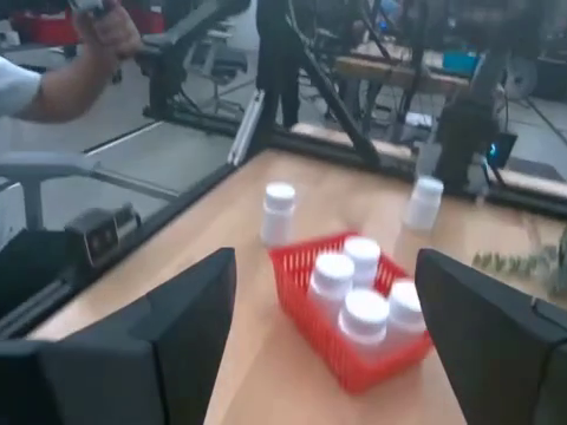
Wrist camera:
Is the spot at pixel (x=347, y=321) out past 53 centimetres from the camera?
No.
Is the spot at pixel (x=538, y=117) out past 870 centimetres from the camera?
No.
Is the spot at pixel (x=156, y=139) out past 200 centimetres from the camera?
Yes.
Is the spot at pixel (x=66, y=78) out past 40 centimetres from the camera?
Yes.
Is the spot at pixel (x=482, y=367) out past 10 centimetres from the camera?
No.
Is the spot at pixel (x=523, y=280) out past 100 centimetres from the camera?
No.
